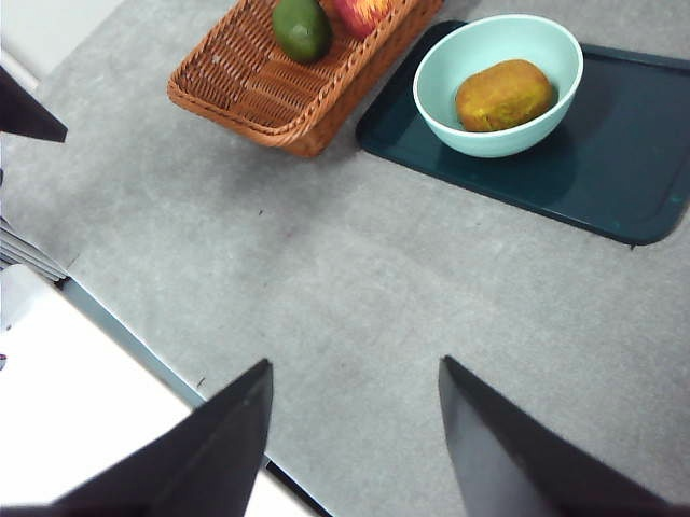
Question: Is it the brownish-green oval kiwi-looking fruit at (504, 96) or the green fruit at (303, 28) that's closer to the camera?
Answer: the brownish-green oval kiwi-looking fruit

Question: From where this photo was taken, how far away is the point at (580, 480)? (Unit: cm) A rough figure will do. Spell it out.
Answer: seven centimetres

Question: Could you check which is nearer to the camera, the point at (644, 382) or the point at (232, 291)?
Answer: the point at (644, 382)

Question: Given the point at (584, 249) and the point at (57, 319), return the one closer to the camera.
Answer: the point at (584, 249)

Question: Measure how far the point at (644, 382) and the green fruit at (303, 28) are from each other. (Unit: cm) A rough figure will do. Spell it out.
Answer: forty-one centimetres

Question: What distance is the point at (124, 428) from the camera at? (Unit: cm) A rough figure will do. Spell it out.
Answer: thirty-nine centimetres

Question: what depth is the point at (41, 212) at
(Unit: cm) A rough figure will do. Spell it out.
Answer: fifty-six centimetres

